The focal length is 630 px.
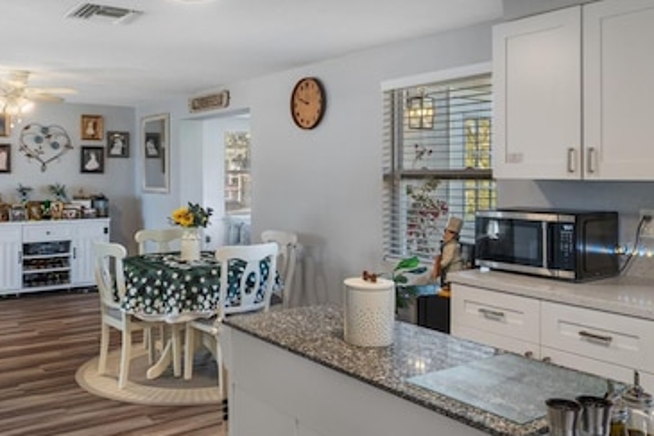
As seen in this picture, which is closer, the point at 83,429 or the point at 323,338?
the point at 323,338

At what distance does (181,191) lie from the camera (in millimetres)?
6973

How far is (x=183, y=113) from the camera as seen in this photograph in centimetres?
683

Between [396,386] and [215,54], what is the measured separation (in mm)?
3530

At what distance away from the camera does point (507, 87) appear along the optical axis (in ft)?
10.2

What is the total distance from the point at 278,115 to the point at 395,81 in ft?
4.56

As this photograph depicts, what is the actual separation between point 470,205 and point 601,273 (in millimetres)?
1090

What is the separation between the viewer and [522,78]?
120 inches

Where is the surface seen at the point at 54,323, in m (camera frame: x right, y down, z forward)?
(-2.51, 0.97, 5.72)

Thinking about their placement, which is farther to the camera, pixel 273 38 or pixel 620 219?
pixel 273 38

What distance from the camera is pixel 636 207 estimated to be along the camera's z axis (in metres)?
2.92

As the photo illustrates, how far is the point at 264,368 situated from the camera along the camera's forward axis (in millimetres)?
1924

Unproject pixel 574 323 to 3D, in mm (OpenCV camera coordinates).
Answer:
(963, 408, 2560)

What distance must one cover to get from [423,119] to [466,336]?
5.26 ft

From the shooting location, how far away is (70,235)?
7.08 metres

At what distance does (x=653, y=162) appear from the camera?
8.57ft

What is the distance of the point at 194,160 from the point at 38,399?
3.65m

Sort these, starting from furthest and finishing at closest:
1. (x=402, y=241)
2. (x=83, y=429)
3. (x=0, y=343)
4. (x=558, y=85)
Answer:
1. (x=0, y=343)
2. (x=402, y=241)
3. (x=83, y=429)
4. (x=558, y=85)

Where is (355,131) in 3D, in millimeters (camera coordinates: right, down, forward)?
(200, -618, 4484)

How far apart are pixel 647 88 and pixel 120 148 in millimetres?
6538

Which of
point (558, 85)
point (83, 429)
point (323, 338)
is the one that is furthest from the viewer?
point (83, 429)

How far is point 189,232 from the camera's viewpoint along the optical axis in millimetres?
4609

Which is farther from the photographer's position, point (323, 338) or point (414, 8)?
point (414, 8)
